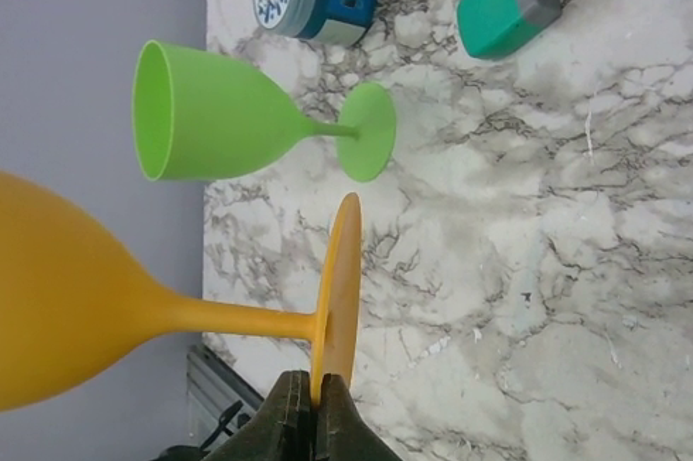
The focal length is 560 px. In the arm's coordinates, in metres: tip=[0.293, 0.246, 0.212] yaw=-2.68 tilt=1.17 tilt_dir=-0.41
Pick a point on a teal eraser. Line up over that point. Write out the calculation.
Teal eraser: pixel (508, 6)
Spot straight below the gripper: (681, 330)
Offset right in the image ≈ -0.077 m
Offset up in the image ≈ 0.167 m
Image right, in the arm's axes = (cos(yaw), sin(yaw)) = (cos(-2.68), sin(-2.68)) = (-0.895, -0.445)
Image up, in the arm's axes = (-sin(yaw), cos(yaw)) = (0.445, -0.895)
Move = offset right × image right + offset up × image up = -0.077 × (-0.895, -0.445) + 0.167 × (0.445, -0.895) = (0.143, -0.115) m
Target = tip + move = (0.293, 0.246) + (0.143, -0.115) = (0.436, 0.131) m
Distance to move = √(0.143² + (-0.115)²) = 0.184 m
Lined up before the move (within 0.02 m)? 0.184 ≥ 0.02, so no
